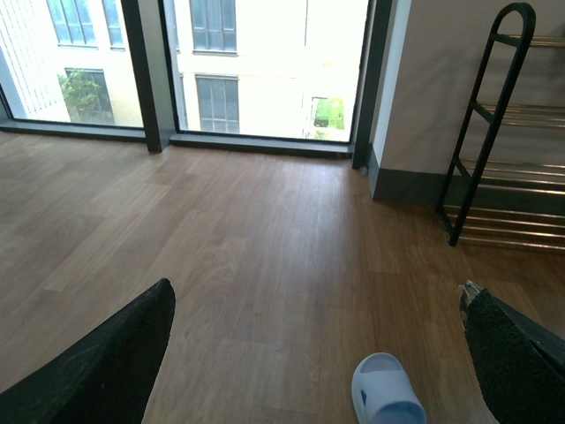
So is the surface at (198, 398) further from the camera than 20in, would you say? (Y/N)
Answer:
Y
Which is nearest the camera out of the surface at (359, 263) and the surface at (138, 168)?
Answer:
The surface at (359, 263)
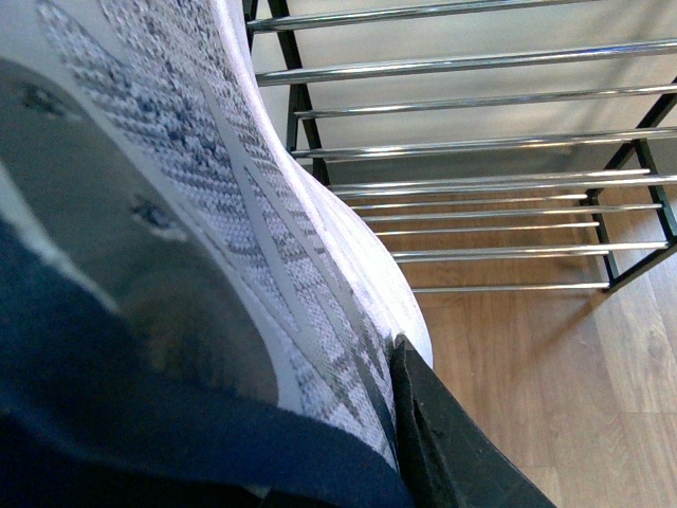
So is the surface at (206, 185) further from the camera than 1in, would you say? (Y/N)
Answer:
Y
